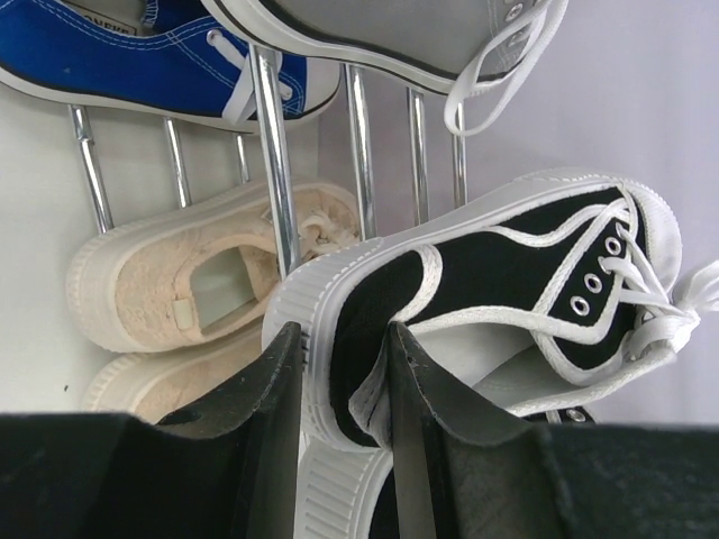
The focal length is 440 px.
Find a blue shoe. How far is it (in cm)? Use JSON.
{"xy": [63, 55], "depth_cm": 20.7}
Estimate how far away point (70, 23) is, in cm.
19.4
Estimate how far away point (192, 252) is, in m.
0.24
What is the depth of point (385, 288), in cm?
15.2
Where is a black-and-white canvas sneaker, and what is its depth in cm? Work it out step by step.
Pixel: (533, 291)
Opposite edges: (454, 211), (535, 412)
Span in pixels = √((535 - 454)² + (412 - 211)²) = 217 px
Actual span ≈ 9.1 cm
Depth = focal length · actual span / span in pixels = 440 · 9.1 / 217 = 18.5 cm
